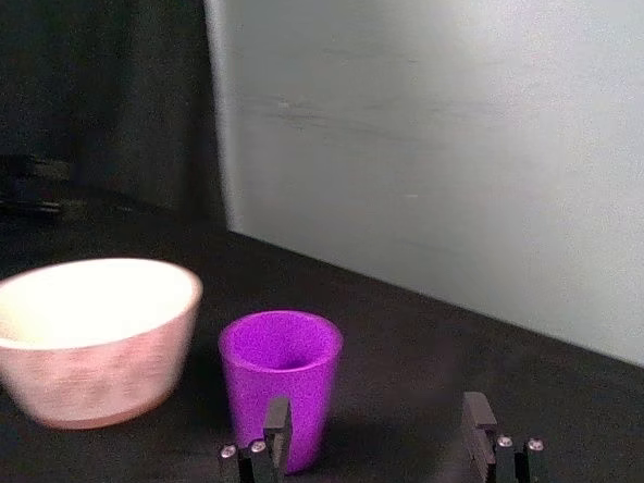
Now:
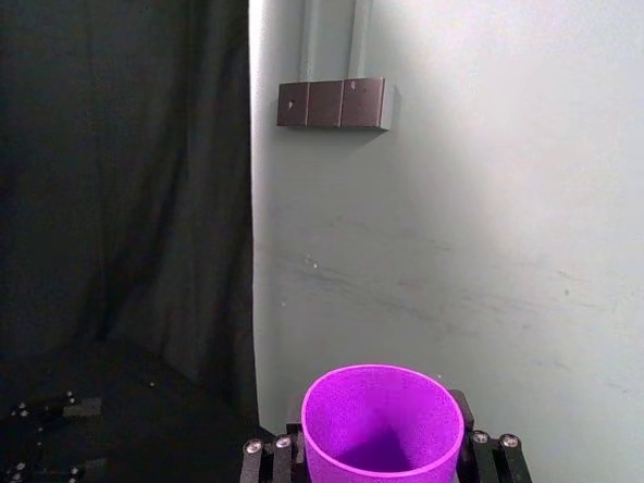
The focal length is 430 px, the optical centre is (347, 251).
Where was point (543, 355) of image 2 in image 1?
[509, 154]
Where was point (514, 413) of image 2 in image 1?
[481, 218]
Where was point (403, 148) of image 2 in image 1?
out of view
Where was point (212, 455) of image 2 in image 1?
[192, 249]
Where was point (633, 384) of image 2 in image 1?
[591, 167]
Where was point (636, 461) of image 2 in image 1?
[590, 241]
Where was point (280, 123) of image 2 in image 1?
out of view
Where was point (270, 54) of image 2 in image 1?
out of view
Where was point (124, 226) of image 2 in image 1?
[75, 59]
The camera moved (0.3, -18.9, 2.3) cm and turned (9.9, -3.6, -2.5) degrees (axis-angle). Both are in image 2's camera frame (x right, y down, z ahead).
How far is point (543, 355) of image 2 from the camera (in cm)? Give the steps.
In image 1: (509, 154)
Lens distortion: small
With the camera's turn undone = (509, 154) rotated by (-9.9, 3.6, 2.5) degrees = (539, 236)
Parallax in y = 236 - 355 = -119 px
Pixels from centre = 236 - 251 = -15 px
Depth = (focal length * move down - pixels from centre * move ahead) / parallax = (430 * (-18.9) - (-15) * 2.3) / (-119) = (-8127 - (-34.5)) / (-119) = -8092.5 / (-119) = 68.0 cm
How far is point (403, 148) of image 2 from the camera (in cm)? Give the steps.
In image 1: out of view, so can't triangulate
Depth by eye ≈ 78.8 cm
